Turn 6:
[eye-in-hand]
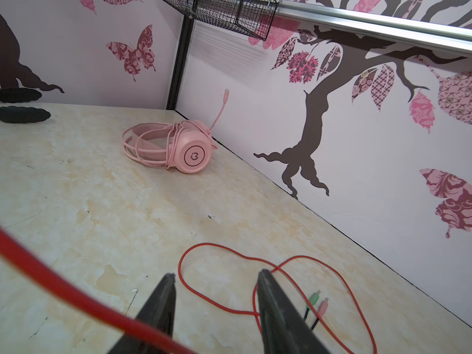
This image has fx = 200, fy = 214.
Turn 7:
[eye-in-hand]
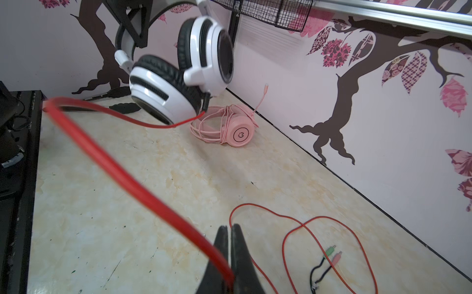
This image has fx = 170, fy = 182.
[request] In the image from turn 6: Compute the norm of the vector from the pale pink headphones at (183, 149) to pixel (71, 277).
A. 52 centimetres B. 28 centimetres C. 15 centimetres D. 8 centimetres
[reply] B.
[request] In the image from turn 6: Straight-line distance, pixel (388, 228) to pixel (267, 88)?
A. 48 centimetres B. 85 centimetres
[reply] A.
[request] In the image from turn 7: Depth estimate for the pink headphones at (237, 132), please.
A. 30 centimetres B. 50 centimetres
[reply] B.
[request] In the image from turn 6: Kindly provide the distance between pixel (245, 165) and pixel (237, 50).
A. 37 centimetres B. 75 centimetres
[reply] A.
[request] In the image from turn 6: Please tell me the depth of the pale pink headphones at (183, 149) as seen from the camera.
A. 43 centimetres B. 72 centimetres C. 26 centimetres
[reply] A.
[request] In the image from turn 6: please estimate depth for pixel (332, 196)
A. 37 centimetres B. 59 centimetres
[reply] B.
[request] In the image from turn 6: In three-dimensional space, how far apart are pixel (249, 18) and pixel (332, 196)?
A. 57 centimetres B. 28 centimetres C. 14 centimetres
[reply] A.
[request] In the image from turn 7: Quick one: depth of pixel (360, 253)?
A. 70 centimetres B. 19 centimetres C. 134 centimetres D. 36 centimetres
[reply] D.
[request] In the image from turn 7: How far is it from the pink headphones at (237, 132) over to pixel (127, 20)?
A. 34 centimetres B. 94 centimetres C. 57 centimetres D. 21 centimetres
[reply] A.
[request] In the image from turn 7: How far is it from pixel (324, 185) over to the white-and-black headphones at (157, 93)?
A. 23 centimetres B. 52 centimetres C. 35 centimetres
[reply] B.
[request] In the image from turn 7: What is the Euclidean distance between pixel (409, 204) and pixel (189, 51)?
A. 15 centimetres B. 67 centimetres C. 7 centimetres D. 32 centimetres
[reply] B.
